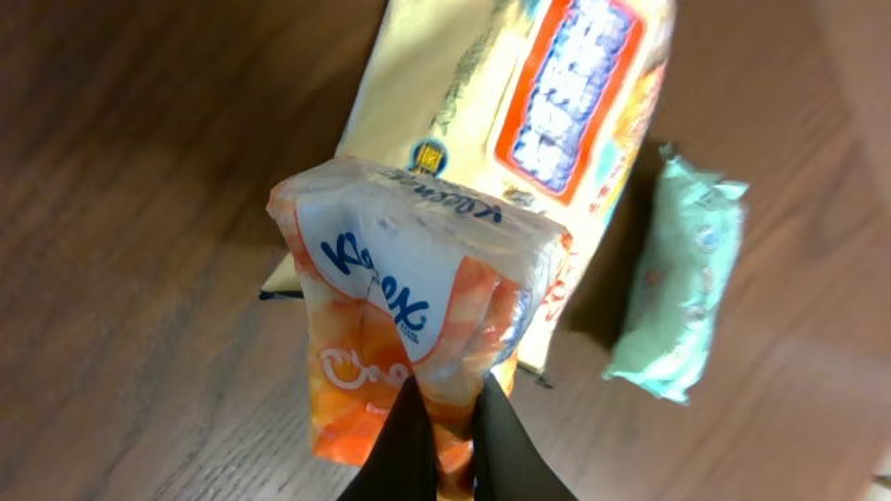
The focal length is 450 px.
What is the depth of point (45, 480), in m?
0.15
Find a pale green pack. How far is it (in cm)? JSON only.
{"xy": [685, 266], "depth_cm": 21.2}
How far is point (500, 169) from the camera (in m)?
0.18
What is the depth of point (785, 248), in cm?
30.0
